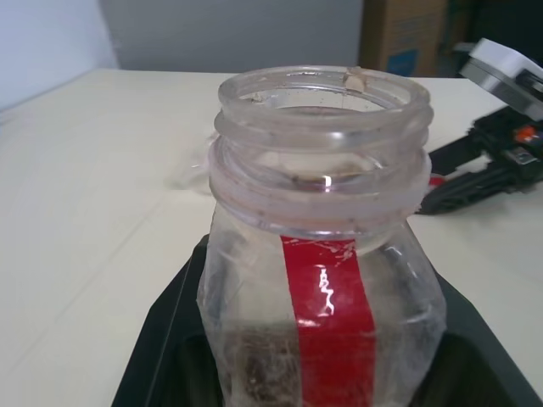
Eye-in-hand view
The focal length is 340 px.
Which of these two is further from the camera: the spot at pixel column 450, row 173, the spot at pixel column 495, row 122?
spot at pixel column 450, row 173
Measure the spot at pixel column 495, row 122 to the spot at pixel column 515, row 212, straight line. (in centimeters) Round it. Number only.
7
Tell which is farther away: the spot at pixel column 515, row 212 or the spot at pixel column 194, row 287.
spot at pixel column 515, row 212
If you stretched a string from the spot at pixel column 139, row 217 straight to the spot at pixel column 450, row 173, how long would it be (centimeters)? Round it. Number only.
28
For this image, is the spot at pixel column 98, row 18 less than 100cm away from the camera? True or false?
true
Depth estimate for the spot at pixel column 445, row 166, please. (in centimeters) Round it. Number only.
28
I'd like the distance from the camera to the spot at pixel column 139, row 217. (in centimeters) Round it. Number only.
30
